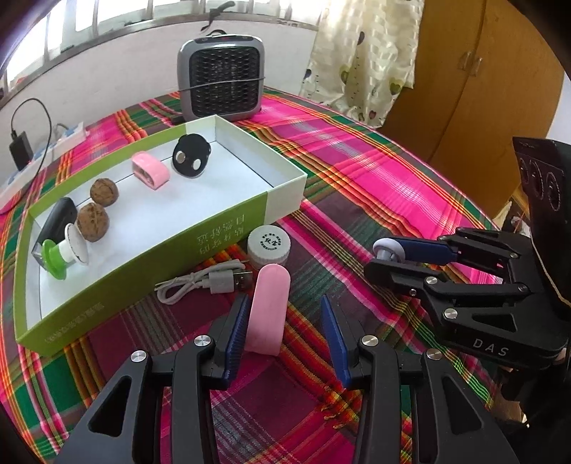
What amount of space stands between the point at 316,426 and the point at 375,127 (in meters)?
0.890

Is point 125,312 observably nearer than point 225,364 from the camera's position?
No

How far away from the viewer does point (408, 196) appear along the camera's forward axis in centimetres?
22.3

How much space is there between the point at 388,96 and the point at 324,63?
26.2 centimetres

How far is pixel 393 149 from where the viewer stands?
0.298m

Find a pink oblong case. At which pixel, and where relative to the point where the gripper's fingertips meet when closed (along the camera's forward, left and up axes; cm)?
[268,312], offset (-2.7, 0.8, 0.0)

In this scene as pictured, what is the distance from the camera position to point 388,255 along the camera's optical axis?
0.143 meters

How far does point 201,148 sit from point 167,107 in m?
0.273

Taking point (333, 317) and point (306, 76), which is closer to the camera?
point (333, 317)

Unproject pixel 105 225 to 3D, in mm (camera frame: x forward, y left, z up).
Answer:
(133, 144, 14)

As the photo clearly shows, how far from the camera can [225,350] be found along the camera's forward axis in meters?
0.072

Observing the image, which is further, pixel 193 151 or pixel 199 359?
pixel 193 151

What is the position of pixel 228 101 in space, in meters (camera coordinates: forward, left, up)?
(0.239, 0.074, 0.186)

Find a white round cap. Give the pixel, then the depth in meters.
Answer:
[269, 245], 0.132 meters

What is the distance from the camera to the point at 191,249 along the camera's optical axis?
0.390 ft

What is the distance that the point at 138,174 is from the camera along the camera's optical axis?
172mm

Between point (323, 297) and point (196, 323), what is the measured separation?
0.074 meters

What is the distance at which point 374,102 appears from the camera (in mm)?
652

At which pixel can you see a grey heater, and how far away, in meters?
(223, 80), 0.216 meters

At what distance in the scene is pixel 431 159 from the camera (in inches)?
29.92

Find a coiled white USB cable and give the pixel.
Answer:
(210,282)
